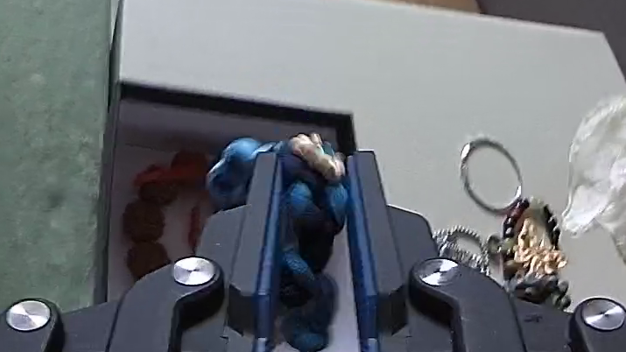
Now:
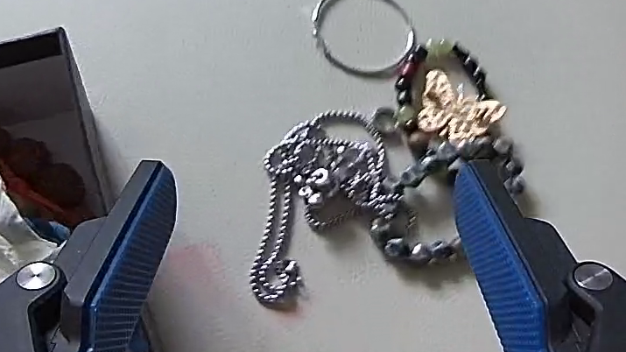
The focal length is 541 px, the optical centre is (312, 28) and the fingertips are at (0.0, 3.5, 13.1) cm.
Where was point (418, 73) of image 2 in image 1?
[520, 219]
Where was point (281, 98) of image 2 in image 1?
[432, 207]
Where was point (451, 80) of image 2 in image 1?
[538, 230]
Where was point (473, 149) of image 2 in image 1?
[544, 282]
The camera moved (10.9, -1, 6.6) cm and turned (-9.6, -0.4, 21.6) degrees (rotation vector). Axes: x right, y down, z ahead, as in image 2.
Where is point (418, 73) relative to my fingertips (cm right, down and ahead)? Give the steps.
Match in image 1: (520, 219)
Lens distortion: too large to triangulate
Depth by eye: about 25.8 cm
Right of the camera: about 5.2 cm
Down from the camera: about 2.2 cm
Offset = (right, down, depth) - fingertips = (5.2, 2.2, 25.8) - (0.0, 3.5, 13.1) = (5.2, -1.3, 12.7) cm
If I closed now, would that point be between the fingertips? no
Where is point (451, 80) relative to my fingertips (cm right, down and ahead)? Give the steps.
Match in image 1: (538, 230)
Lens distortion: too large to triangulate
Depth by eye: about 25.9 cm
Right of the camera: about 6.8 cm
Down from the camera: about 2.6 cm
Offset = (right, down, depth) - fingertips = (6.8, 2.6, 25.9) - (0.0, 3.5, 13.1) = (6.8, -0.9, 12.8) cm
If I closed now, would that point be between the fingertips? no
